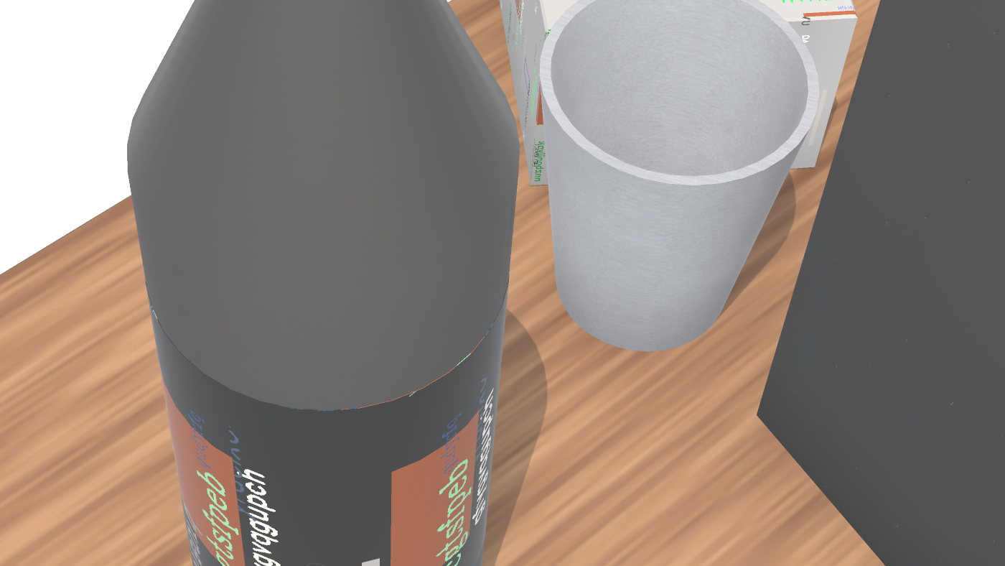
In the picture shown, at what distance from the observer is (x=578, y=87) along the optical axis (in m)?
0.547

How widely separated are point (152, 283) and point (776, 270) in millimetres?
264

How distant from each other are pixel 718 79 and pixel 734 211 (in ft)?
0.194

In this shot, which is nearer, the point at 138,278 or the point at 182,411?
the point at 182,411

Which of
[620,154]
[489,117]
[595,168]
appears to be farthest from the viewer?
[620,154]

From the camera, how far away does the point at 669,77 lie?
55.9cm

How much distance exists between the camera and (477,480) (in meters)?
0.442

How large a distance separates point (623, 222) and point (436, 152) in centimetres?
17.5

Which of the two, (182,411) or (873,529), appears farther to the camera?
(873,529)

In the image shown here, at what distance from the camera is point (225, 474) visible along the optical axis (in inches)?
16.24

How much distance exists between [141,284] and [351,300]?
9.52 inches

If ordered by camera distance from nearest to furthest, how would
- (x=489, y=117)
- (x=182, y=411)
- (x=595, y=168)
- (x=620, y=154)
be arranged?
1. (x=489, y=117)
2. (x=182, y=411)
3. (x=595, y=168)
4. (x=620, y=154)

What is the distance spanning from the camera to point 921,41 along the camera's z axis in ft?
1.371

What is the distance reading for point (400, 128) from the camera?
1.109 feet

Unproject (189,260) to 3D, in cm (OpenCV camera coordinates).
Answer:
(-5.8, -0.4, 35.4)

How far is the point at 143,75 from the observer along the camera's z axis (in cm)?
183.4

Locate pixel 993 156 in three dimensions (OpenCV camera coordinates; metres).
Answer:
(0.106, -0.027, 0.414)

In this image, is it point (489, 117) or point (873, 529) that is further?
point (873, 529)

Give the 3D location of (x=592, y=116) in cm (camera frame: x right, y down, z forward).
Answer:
(2.6, -4.9, 56.1)

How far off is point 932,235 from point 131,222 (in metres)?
0.260

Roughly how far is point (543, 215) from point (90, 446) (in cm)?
15.7

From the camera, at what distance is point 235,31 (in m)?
0.329

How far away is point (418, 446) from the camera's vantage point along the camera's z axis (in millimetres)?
401
